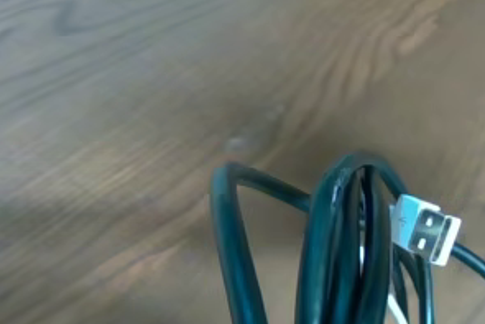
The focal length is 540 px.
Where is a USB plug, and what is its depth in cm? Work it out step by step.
Location: (429, 234)
Edges: (410, 252), (436, 206)
Size in pixels = sqrt((436 - 410)**2 + (252 - 206)**2) = 53 px
Physical size ~ 1.4 cm
Depth = focal length * physical size / size in pixels = 540 * 1.4 / 53 = 14.3 cm
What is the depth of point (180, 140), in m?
0.499
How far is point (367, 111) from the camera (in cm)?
58.8
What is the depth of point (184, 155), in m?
0.491
